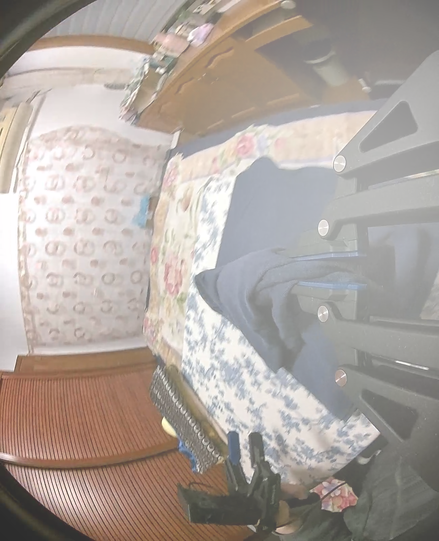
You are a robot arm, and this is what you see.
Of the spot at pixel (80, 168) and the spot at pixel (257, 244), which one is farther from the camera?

spot at pixel (80, 168)

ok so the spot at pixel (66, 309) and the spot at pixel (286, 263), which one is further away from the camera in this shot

spot at pixel (66, 309)

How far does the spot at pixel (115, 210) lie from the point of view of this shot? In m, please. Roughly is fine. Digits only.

1.7

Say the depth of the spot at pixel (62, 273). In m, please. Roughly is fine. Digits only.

1.5

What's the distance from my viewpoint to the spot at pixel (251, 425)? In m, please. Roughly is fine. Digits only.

0.3

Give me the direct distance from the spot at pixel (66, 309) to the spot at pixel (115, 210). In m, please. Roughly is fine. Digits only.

1.1

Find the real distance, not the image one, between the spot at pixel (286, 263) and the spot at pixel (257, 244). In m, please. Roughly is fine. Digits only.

0.2

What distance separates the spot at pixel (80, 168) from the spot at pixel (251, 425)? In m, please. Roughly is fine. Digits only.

2.1

